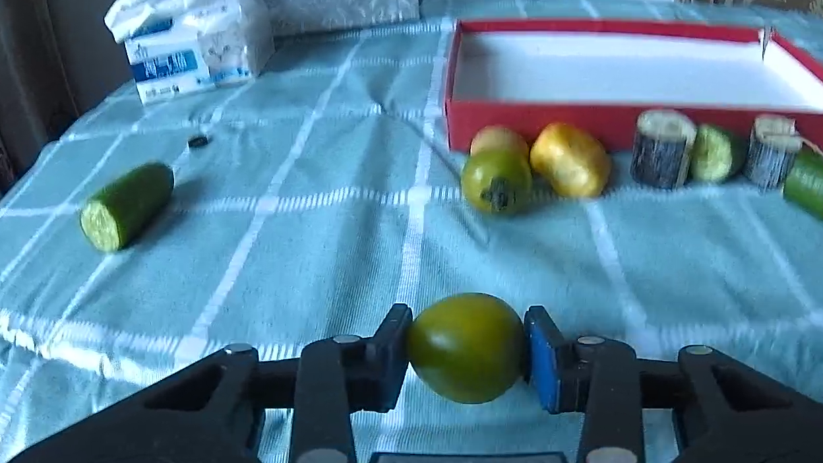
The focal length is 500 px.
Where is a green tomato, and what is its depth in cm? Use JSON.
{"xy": [467, 340], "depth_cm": 12.8}
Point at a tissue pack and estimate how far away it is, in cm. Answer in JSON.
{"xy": [189, 31], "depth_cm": 38.0}
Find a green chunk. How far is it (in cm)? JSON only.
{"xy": [119, 212], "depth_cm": 22.0}
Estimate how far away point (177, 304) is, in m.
0.197
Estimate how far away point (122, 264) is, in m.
0.218
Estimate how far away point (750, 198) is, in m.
0.247
